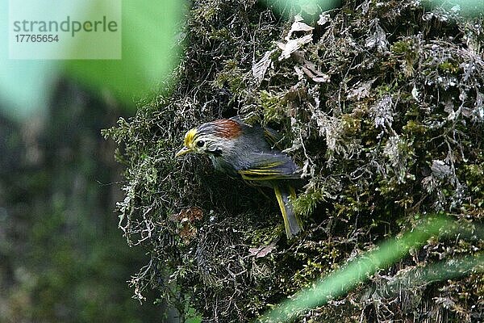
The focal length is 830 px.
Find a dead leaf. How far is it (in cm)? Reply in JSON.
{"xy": [293, 46], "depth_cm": 59.6}
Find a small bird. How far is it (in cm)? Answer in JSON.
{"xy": [248, 159], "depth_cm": 61.5}
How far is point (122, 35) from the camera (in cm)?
48.8
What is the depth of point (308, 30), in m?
0.601
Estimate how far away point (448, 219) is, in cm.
53.8
